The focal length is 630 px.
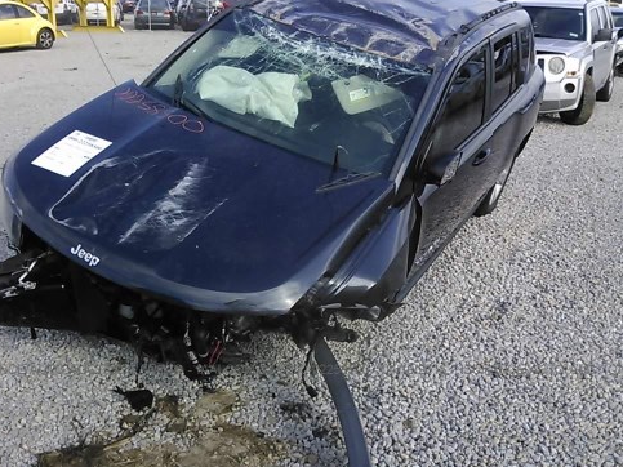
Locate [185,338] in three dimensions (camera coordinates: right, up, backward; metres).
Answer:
(-0.55, -0.46, -2.72)

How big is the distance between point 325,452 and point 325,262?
0.86 metres

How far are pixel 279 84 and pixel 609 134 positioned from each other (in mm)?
6901

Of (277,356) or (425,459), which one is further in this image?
(277,356)

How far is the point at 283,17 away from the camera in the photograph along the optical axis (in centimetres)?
396

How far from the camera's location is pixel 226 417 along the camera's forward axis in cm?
291

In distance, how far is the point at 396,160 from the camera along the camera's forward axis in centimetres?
309

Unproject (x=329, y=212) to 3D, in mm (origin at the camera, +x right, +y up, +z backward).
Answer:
(78, 95, -2773)

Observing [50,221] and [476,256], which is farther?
[476,256]

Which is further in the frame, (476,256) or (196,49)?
(476,256)

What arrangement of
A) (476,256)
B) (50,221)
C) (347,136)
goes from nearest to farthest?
1. (50,221)
2. (347,136)
3. (476,256)

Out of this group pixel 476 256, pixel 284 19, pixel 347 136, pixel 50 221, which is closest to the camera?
pixel 50 221

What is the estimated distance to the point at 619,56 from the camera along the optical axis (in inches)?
506

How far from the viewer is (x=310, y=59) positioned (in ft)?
11.9

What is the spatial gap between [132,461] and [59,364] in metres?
0.80

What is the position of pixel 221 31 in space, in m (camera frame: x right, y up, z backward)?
(-0.60, 1.34, -4.09)

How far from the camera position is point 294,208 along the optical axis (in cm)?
278

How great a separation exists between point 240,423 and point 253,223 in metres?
0.94

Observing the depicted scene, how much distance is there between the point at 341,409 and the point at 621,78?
1401cm

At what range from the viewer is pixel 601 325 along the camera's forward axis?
3.92 m

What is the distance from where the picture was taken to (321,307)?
2599mm

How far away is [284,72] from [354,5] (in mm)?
751

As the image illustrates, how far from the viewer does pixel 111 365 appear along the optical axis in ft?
10.4
